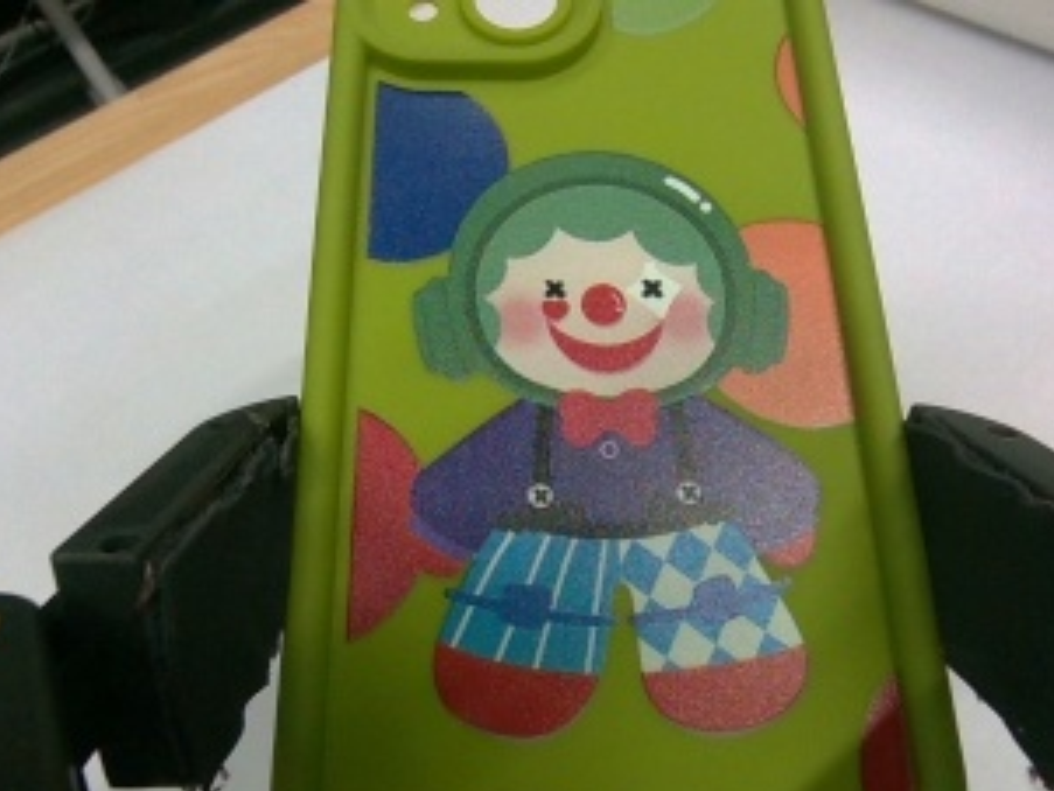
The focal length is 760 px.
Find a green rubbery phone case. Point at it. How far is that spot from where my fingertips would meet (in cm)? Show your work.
Where the fingertips would meet: pixel (593, 471), depth ≈ 11.4 cm
Green rubbery phone case: pixel (614, 652), depth ≈ 7.9 cm
Ahead = object depth − fingertip depth = 7.9 − 11.4 = -3.5 cm
Right of the fingertips ≈ -0.1 cm
Down from the fingertips ≈ 1.7 cm
Distance = √(ahead² + right² + down²) = √((-3.5)² + (-0.1)² + 1.7²) = 3.9 cm
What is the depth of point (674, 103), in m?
0.101
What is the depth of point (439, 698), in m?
0.077
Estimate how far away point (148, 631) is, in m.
0.062
